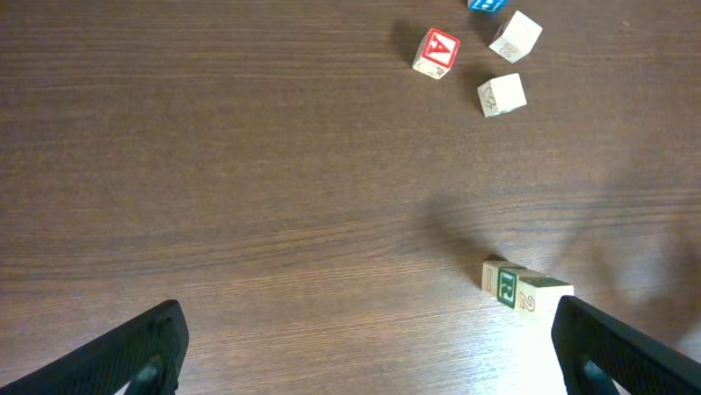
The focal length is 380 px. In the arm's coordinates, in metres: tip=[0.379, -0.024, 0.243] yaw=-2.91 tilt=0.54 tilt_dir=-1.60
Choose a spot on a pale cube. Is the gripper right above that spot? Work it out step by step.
Pale cube: pixel (517, 35)
Where the gripper would land: (330, 239)
Offset right in the picture ≈ 0.169 m
Offset up in the picture ≈ 0.190 m
Picture right, in the arm's axes = (cos(yaw), sin(yaw)) = (cos(-2.91), sin(-2.91)) = (-0.973, -0.230)
Picture up, in the arm's axes = (-sin(yaw), cos(yaw)) = (0.230, -0.973)
Move = offset right × picture right + offset up × picture up = 0.169 × (-0.973, -0.230) + 0.190 × (0.230, -0.973) = (-0.121, -0.224) m
New position = tip + move = (0.379, -0.024) + (-0.121, -0.224) = (0.258, -0.248) m
Length of the move = √((-0.121)² + (-0.224)²) = 0.255 m
Lined up (within 0.02 m)? 0.255 ≥ 0.02, so no
